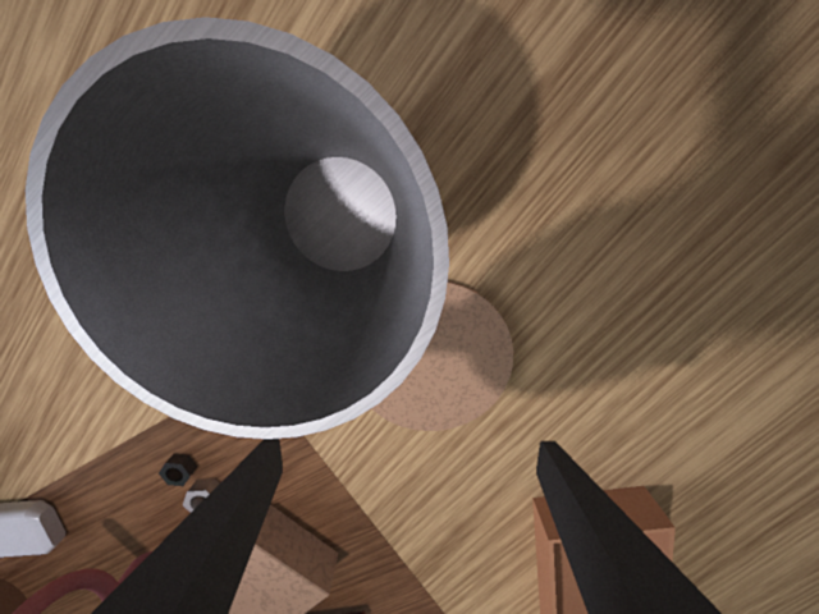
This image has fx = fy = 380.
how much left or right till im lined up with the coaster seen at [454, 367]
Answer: right 0.024 m
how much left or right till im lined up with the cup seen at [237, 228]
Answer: left 0.064 m
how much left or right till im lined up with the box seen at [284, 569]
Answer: left 0.072 m
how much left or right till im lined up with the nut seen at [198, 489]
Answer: left 0.124 m
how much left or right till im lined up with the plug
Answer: left 0.230 m
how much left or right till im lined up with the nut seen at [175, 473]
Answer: left 0.140 m
